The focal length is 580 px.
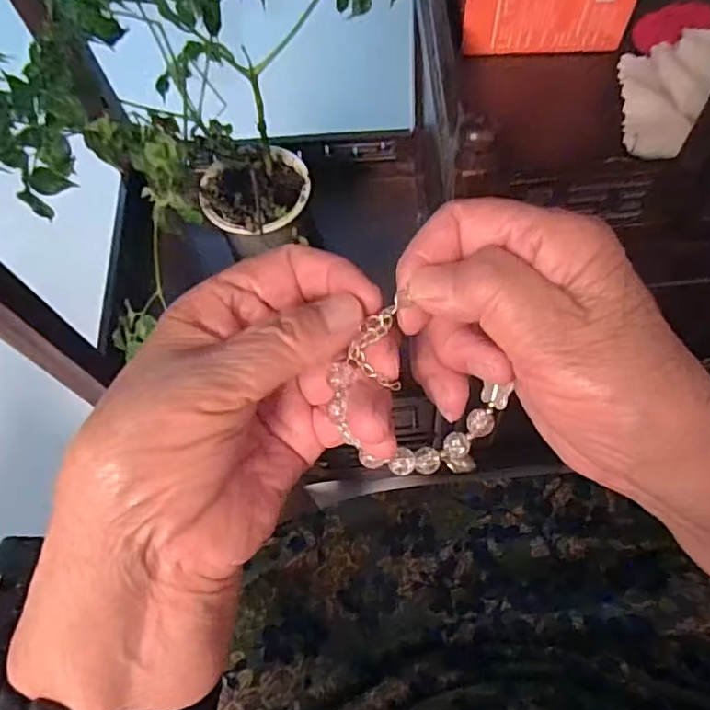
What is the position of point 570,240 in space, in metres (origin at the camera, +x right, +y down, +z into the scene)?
(0.066, -0.033, 0.174)

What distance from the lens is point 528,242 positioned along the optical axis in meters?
0.180

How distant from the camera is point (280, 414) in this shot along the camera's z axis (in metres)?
0.211

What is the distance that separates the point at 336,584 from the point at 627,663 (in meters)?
0.223

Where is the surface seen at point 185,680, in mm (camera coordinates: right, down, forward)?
(-54, 106, 182)

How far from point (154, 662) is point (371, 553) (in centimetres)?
32.2

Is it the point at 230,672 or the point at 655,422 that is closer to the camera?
the point at 655,422

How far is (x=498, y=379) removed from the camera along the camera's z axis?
18.4 cm

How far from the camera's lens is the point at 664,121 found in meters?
0.420

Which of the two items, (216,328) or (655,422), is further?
(216,328)

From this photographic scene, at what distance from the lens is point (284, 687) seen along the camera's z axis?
386 millimetres

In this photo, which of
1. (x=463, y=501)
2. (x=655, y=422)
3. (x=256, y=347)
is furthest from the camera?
(x=463, y=501)

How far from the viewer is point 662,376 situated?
15.8cm

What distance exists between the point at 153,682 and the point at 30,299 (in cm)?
38.0

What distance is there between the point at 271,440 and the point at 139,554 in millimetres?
59

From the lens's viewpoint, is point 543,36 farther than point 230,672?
Yes

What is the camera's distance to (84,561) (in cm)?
16.6

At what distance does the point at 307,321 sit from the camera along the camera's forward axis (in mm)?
190

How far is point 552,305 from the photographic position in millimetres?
171

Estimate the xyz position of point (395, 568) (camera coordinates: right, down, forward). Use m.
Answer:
(0.036, 0.186, 0.476)

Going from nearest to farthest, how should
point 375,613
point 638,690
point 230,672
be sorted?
point 638,690 < point 230,672 < point 375,613

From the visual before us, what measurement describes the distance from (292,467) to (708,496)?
0.139 metres

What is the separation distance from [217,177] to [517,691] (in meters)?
0.510
